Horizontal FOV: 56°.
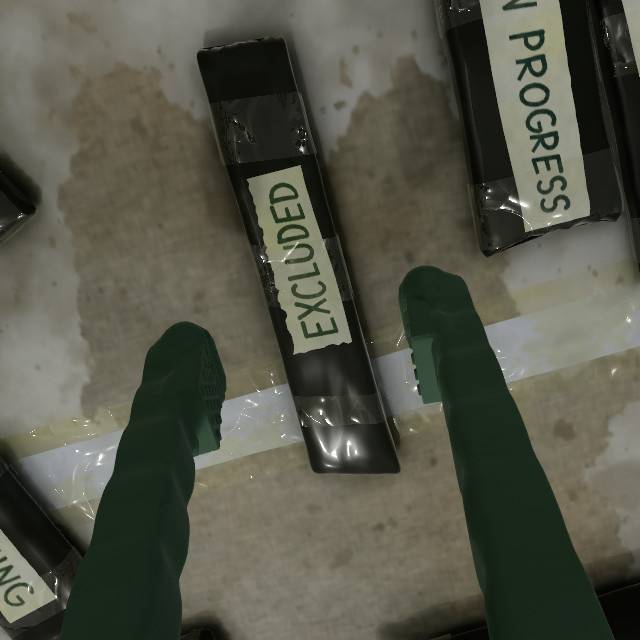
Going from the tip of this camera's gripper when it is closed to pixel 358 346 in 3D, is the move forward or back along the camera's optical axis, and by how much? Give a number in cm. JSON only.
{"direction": "forward", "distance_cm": 4.9}

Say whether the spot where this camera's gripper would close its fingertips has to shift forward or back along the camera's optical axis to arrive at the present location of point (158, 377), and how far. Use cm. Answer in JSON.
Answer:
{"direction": "back", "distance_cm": 2.0}

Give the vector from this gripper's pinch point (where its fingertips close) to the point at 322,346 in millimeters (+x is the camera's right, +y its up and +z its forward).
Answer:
(4, -5, 48)

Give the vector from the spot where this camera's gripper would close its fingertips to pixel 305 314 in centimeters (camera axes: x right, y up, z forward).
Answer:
(-0.2, 0.7, 4.5)

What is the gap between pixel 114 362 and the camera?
241 millimetres

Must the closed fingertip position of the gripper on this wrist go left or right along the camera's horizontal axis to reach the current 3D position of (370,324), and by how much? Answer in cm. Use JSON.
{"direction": "right", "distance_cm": 2.3}

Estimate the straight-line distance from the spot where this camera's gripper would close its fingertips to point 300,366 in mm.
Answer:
52

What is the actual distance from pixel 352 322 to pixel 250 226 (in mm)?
51

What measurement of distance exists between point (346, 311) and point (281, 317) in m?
0.02

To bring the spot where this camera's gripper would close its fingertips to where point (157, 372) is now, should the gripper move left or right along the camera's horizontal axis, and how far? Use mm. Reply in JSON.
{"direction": "left", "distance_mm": 40}

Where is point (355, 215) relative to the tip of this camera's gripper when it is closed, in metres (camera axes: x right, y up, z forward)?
(0.016, 0.044, 0.052)

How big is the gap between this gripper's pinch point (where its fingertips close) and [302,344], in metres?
0.05

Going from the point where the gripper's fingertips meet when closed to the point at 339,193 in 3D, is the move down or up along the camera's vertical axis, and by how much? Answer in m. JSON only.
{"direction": "up", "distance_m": 0.052}

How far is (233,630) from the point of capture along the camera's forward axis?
275mm

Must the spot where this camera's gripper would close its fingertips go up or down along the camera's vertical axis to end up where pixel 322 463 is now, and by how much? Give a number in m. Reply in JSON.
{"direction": "down", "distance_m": 0.052}

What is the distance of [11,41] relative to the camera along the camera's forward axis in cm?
20.9

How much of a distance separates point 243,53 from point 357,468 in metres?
0.16

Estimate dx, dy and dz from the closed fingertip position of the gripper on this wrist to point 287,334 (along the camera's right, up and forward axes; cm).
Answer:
(-0.9, -0.1, 4.7)

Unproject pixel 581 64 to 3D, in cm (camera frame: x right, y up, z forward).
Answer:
(8.7, 8.5, 19.9)

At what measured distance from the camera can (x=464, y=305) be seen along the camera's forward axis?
15.0cm
